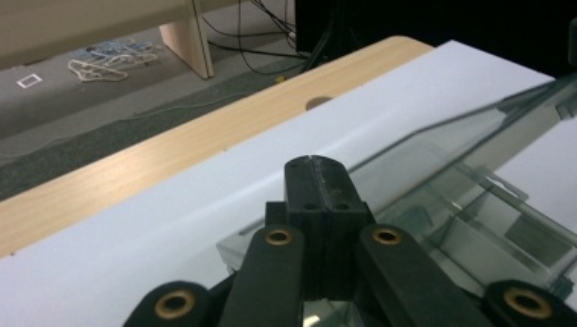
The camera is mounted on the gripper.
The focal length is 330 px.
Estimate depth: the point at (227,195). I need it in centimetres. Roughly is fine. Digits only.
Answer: 30
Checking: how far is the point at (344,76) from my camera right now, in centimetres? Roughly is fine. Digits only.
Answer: 49
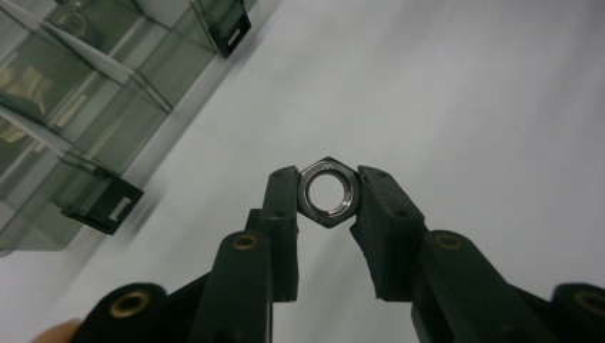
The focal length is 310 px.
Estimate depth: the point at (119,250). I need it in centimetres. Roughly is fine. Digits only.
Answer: 17
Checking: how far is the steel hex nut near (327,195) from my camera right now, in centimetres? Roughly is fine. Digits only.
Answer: 17
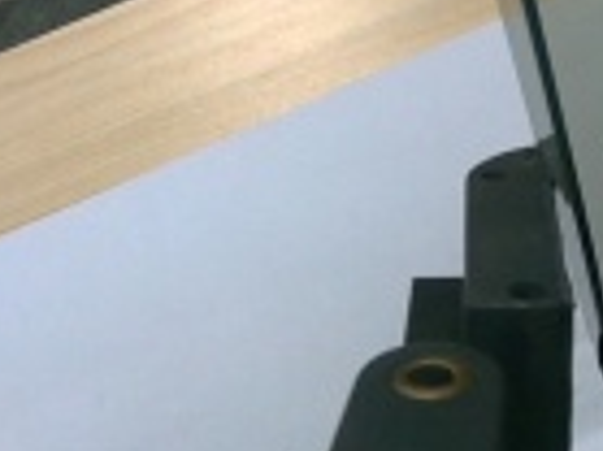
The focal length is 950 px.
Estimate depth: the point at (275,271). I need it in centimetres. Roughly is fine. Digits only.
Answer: 20
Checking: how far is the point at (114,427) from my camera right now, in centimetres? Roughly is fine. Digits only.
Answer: 19
